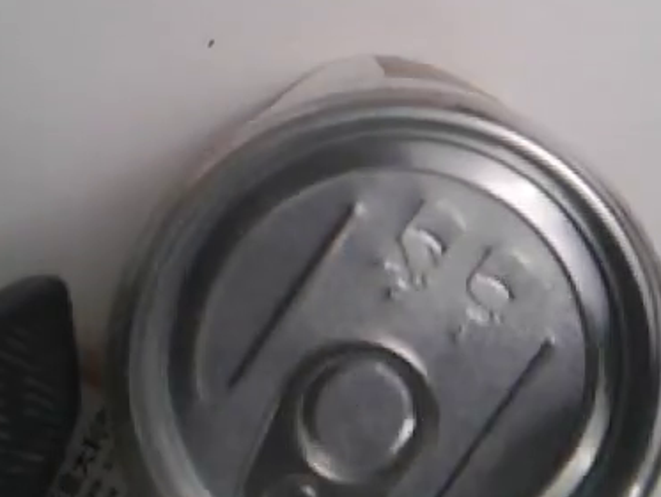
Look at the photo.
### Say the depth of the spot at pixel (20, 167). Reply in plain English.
233 mm or so.

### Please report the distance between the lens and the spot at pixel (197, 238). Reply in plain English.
109 mm from the camera.

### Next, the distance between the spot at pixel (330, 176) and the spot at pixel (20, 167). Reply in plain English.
Approximately 151 mm.

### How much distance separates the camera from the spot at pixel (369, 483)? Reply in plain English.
About 116 mm.

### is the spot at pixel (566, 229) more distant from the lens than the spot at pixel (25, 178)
nope

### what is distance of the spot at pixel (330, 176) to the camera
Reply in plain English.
Looks like 106 mm.

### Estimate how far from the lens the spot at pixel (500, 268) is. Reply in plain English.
Somewhere near 109 mm.

